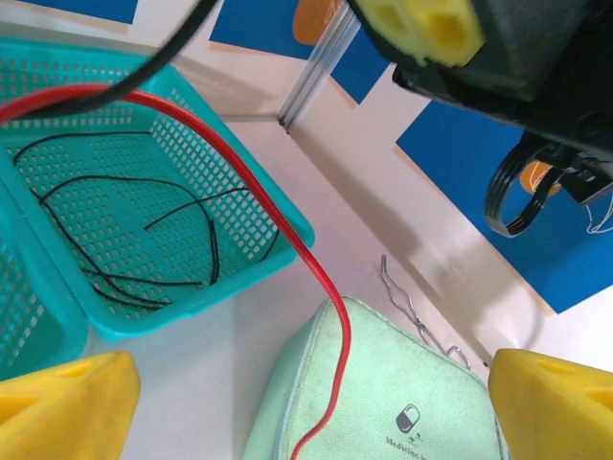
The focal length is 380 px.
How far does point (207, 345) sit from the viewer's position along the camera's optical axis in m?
0.401

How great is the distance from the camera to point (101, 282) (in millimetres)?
381

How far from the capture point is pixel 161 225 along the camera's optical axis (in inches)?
18.43

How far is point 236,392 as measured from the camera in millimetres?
385

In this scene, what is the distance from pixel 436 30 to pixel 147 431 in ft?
1.195

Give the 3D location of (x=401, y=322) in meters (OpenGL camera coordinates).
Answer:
(0.150, -0.147, -0.597)

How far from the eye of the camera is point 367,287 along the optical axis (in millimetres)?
611

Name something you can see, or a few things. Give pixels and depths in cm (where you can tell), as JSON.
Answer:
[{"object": "mint pouch", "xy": [402, 393], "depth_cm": 38.9}, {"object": "red cable", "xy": [334, 296]}]

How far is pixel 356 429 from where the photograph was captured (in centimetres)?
33.0

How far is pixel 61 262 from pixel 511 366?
0.290 metres

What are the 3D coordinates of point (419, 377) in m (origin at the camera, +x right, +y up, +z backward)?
(0.124, -0.163, -0.415)

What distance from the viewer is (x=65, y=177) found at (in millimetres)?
438

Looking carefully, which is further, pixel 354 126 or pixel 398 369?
pixel 354 126

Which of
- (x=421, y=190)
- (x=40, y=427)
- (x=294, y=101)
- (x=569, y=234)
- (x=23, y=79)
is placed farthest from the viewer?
(x=294, y=101)

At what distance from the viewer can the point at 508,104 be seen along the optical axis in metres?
0.095

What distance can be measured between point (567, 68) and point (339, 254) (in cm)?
55.0

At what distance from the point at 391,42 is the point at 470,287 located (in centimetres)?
69.2

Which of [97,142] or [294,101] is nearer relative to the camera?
[97,142]
